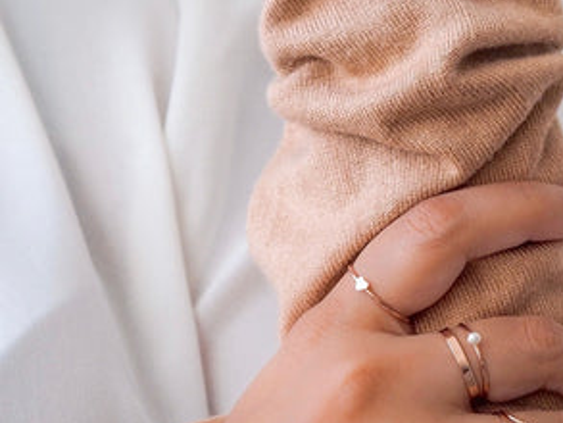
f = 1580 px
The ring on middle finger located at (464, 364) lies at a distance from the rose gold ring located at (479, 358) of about 0.4 centimeters.
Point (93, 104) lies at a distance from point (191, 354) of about 9.2 centimeters.
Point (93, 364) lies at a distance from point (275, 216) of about 7.3 centimeters.
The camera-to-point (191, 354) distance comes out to 48.5 centimeters.
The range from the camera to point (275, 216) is 44.7 centimeters.
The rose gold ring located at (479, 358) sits 40.5 centimeters from the camera.
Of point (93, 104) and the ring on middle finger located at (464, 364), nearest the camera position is the ring on middle finger located at (464, 364).
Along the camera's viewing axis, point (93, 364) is 46.6 centimeters out.
